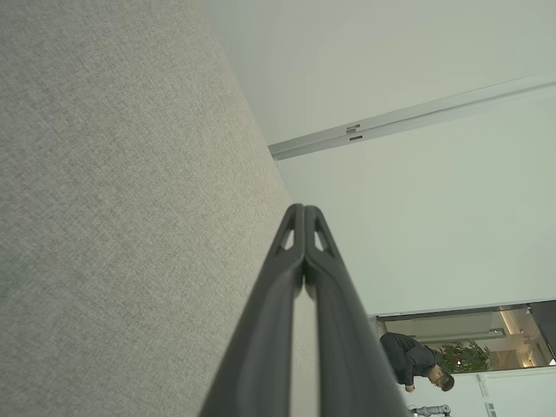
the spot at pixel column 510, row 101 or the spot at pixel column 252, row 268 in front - the spot at pixel column 252, row 268
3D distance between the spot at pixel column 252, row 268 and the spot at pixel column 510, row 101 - 70.9 centimetres
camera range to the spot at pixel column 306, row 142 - 74.9 centimetres
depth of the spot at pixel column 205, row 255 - 22.1 centimetres
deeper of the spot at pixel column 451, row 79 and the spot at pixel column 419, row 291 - the spot at pixel column 419, row 291
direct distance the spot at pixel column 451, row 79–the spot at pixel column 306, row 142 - 36.6 centimetres
